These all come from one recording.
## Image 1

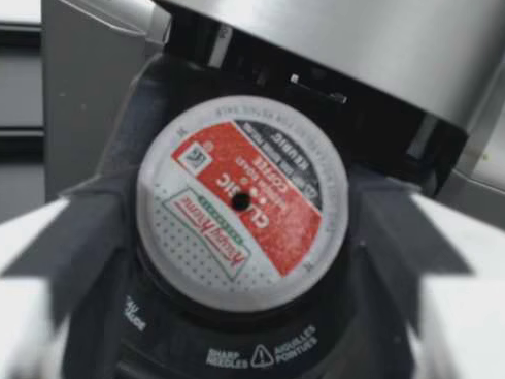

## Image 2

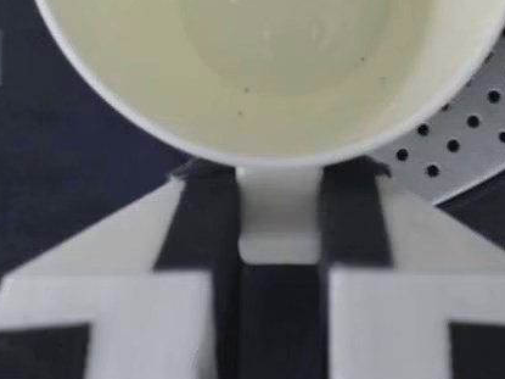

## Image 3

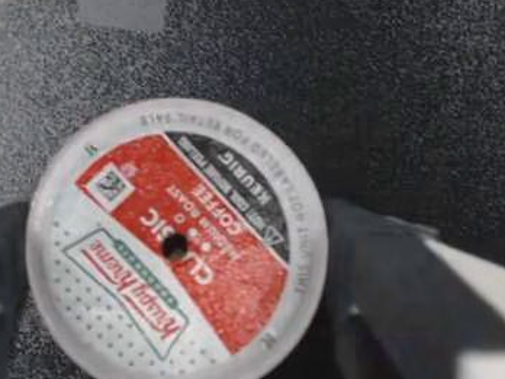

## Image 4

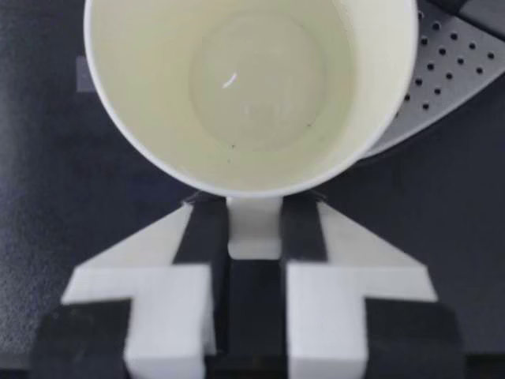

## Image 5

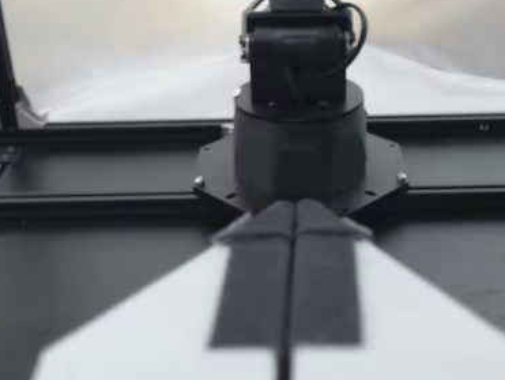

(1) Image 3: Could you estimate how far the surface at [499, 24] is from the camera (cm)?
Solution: Depth: 19.8 cm.
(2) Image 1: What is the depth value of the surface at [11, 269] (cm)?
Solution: I'd estimate 7.3 cm.
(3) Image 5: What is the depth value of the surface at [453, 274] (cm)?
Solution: I'd say 70.9 cm.
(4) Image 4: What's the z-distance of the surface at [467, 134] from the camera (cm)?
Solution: Roughly 25.6 cm.
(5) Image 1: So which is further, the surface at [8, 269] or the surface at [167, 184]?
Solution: The farther one is the surface at [167, 184].
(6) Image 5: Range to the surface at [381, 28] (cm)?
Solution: Maybe 114.0 cm.
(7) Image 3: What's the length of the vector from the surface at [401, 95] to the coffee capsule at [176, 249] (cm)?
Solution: It comes to 7.4 cm.
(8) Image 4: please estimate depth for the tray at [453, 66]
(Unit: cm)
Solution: 22.5 cm from the camera.
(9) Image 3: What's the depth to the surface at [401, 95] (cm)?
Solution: The surface at [401, 95] sits about 19.6 cm away.
